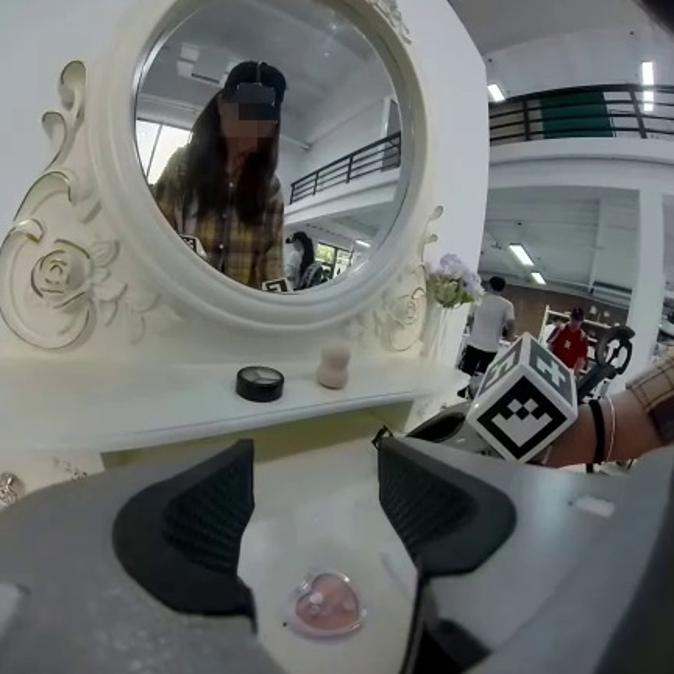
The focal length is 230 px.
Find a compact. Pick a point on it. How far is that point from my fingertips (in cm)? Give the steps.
Where the fingertips would meet: at (331, 435), depth ≈ 11.0 cm
Compact: at (258, 383), depth ≈ 22.0 cm
Forward = object depth - fingertip depth = 22.0 - 11.0 = 11.0 cm
Right of the fingertips ≈ -6.3 cm
Down from the fingertips ≈ 0.0 cm
Distance = √(forward² + right² + down²) = √(11.0² + (-6.3)² + 0.0²) = 12.7 cm
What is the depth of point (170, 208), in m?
0.231
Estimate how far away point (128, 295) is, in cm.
21.3
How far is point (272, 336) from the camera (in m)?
0.311
